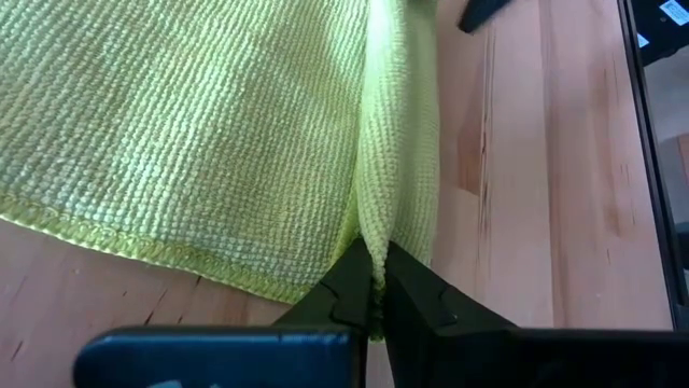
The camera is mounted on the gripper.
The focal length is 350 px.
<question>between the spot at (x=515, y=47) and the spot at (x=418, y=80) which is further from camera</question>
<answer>The spot at (x=515, y=47)</answer>
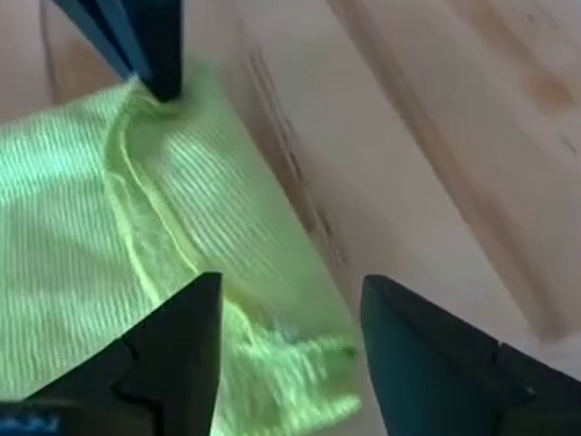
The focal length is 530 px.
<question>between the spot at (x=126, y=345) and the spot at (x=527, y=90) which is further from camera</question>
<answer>The spot at (x=527, y=90)</answer>
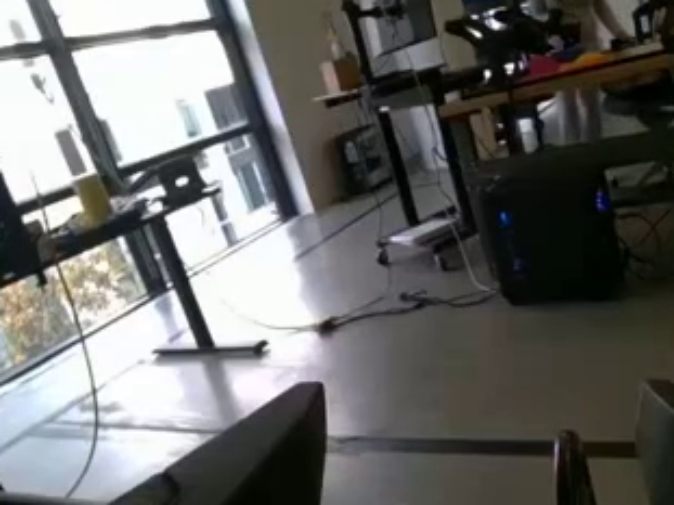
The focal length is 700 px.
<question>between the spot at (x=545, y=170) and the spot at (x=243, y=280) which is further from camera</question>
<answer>The spot at (x=243, y=280)</answer>
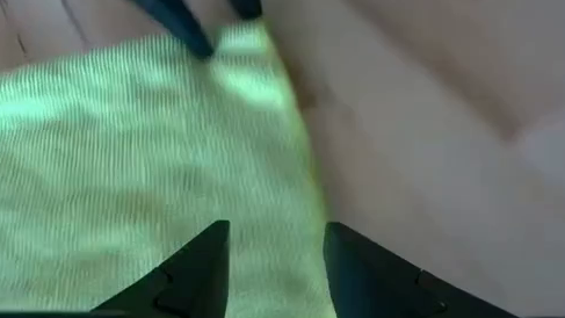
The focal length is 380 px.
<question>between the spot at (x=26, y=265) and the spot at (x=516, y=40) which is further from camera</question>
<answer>The spot at (x=516, y=40)</answer>
